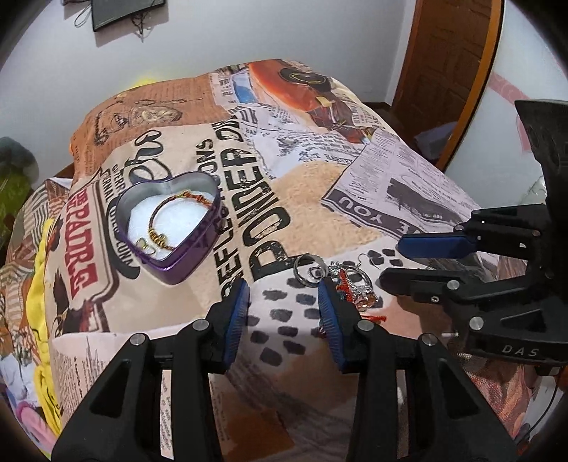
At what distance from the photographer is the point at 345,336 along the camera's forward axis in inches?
2.92

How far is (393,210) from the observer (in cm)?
19.0

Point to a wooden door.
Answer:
(444, 53)

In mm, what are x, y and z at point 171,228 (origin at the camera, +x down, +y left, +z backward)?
(0, 92, -162)

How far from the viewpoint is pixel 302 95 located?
50.1 cm

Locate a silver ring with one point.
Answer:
[307, 270]

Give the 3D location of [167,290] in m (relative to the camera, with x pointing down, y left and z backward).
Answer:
(0.048, 0.092, -0.149)

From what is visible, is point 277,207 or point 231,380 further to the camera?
point 277,207

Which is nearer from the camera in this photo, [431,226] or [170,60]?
[431,226]

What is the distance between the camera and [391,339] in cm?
6.6

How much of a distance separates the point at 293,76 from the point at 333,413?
0.693 m

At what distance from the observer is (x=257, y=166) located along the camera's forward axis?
0.249 metres

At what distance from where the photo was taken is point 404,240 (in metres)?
0.139

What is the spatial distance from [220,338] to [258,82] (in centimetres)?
64.7

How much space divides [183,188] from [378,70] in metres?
2.107

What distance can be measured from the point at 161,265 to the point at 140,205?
81mm

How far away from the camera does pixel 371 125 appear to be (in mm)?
449

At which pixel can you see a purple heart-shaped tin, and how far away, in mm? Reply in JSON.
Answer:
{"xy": [167, 227], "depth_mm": 162}

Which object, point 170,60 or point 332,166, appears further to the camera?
point 170,60

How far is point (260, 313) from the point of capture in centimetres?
11.4
